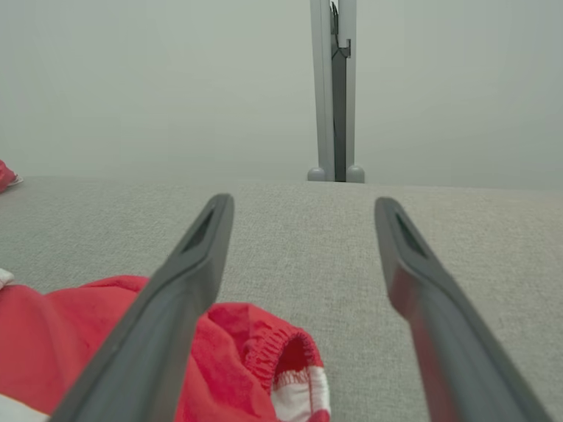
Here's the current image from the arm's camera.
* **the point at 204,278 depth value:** 0.086 m
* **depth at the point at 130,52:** 0.733 m
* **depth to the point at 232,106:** 0.742 m
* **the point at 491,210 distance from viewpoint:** 0.349 m
